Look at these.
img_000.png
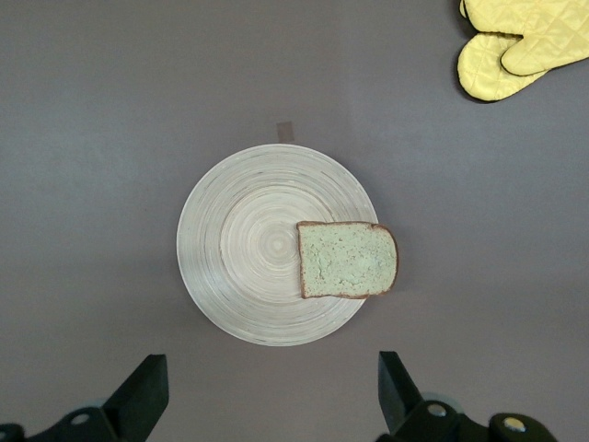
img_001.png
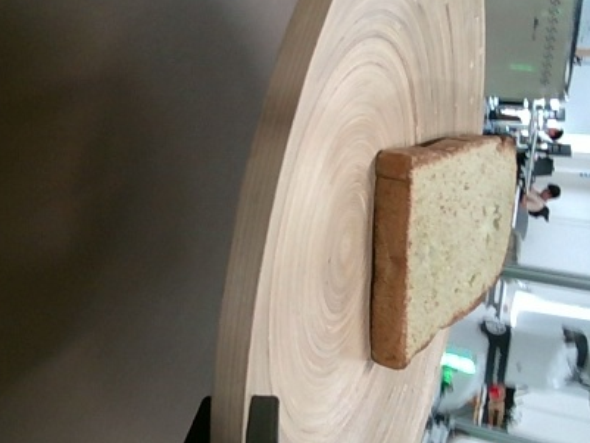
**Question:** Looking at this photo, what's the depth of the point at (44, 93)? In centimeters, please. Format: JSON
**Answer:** {"value_cm": 18.7}

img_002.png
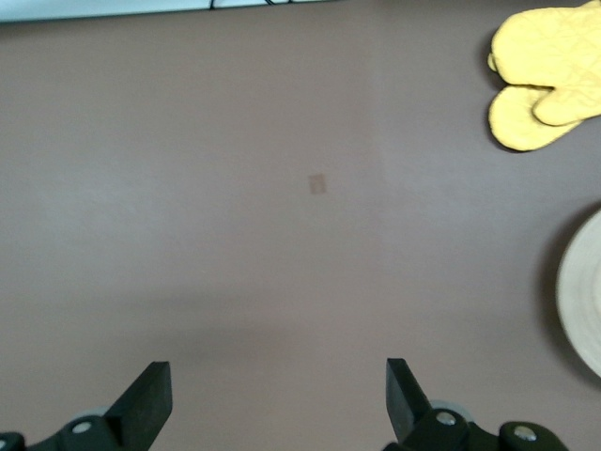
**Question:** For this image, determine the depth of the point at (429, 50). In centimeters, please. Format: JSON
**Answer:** {"value_cm": 54.1}

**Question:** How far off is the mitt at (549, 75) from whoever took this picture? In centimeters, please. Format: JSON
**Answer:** {"value_cm": 50.8}

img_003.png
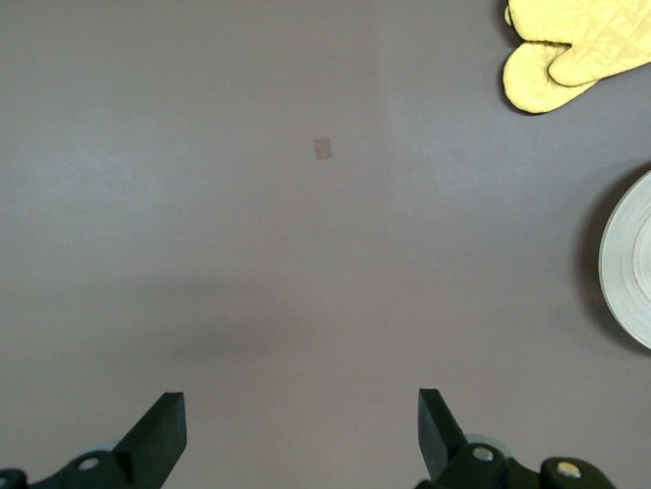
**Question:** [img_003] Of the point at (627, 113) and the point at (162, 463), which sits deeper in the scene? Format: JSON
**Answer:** {"value": "point at (627, 113)"}

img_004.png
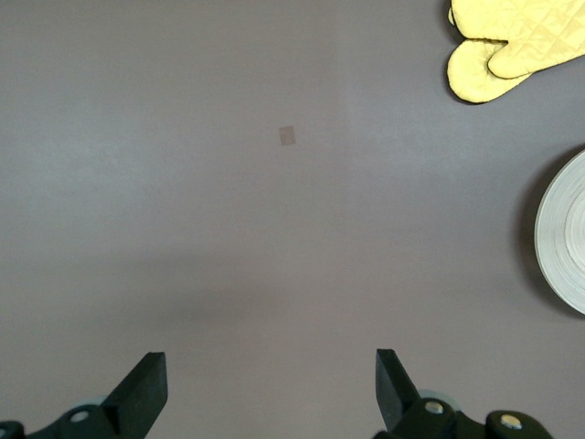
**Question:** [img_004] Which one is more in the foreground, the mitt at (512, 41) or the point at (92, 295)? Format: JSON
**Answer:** {"value": "mitt at (512, 41)"}

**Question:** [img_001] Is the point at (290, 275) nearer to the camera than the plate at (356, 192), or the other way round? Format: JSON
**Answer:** {"value": "point at (290, 275)"}

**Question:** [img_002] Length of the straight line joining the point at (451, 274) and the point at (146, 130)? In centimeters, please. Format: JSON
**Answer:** {"value_cm": 51.4}

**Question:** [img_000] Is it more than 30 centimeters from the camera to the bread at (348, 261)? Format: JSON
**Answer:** {"value": true}

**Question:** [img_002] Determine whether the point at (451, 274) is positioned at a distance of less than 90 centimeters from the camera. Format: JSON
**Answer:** {"value": true}

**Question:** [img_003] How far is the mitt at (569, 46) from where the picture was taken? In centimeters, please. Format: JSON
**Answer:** {"value_cm": 53.1}

